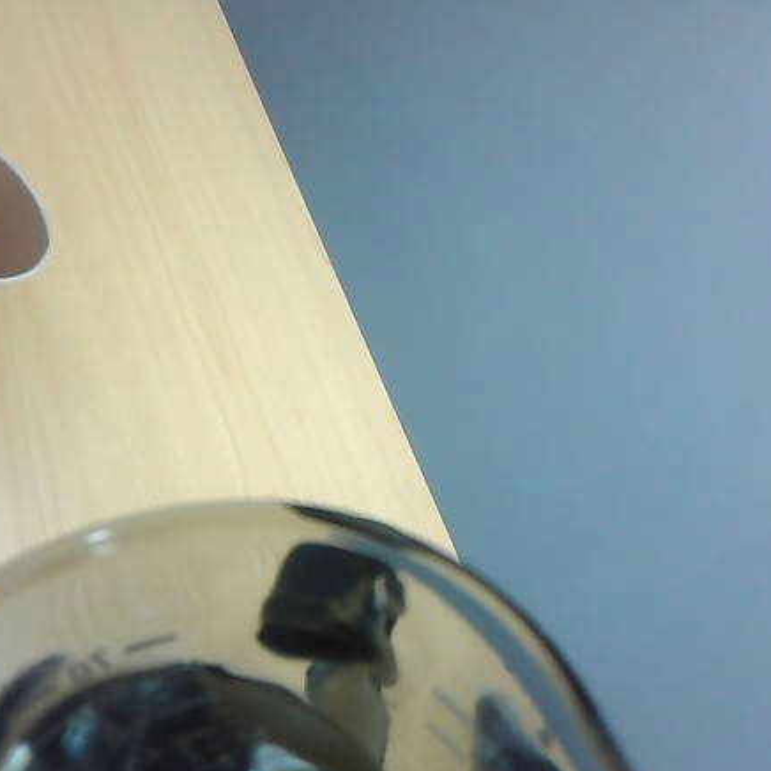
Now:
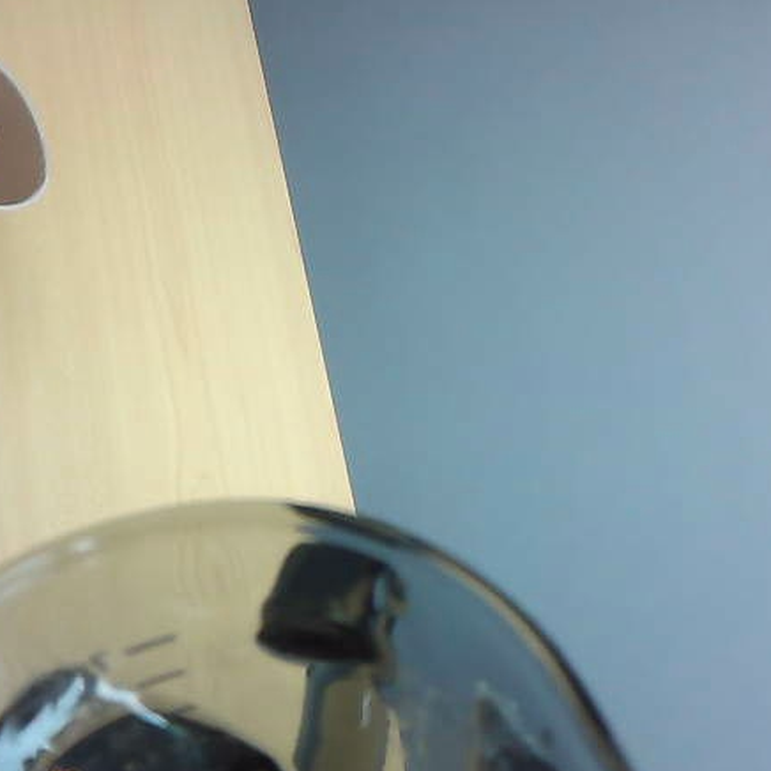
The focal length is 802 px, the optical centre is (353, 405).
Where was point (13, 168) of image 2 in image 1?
[21, 238]
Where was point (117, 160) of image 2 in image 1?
[130, 209]
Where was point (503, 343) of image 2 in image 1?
[547, 303]
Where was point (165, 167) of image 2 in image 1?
[178, 205]
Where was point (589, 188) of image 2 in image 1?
[603, 126]
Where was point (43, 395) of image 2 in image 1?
[100, 448]
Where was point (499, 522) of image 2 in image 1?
[582, 483]
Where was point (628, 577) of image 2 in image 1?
[728, 513]
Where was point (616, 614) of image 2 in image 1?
[723, 553]
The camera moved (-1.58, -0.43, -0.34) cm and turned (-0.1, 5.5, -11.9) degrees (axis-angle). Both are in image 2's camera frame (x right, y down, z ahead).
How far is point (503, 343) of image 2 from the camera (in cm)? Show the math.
In image 1: (547, 303)
Lens distortion: small
Corrected for the turn = (547, 303) rotated by (0.1, -5.5, 11.9) degrees = (484, 337)
Disparity in x = 484 - 503 = -19 px
Pixels from centre = 484 - 353 = 131 px
Depth = (focal length · move right - pixels from centre · move ahead) / disparity = (802 · (-1.58) - 131 · (-0.34)) / (-19) = (-1267.16 - (-44.54)) / (-19) = -1222.62 / (-19) = 64.3 cm
